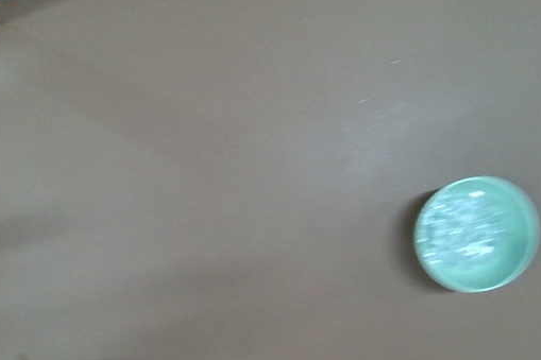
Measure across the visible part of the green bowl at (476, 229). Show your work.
Physical size ≈ 13.5 cm
Opposite edges: (477, 177), (477, 291)
Apparent size = 291 - 177 = 114 px
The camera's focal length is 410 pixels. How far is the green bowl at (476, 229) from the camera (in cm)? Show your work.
Depth = focal length × physical size / apparent size = 410 × 13.5 / 114 = 48.6 cm
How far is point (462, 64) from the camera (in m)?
0.51
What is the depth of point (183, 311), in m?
0.56
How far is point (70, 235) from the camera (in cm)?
55.5
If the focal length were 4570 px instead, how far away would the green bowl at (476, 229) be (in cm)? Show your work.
Depth = focal length × physical size / apparent size = 4570 × 13.5 / 114 = 541.2 cm
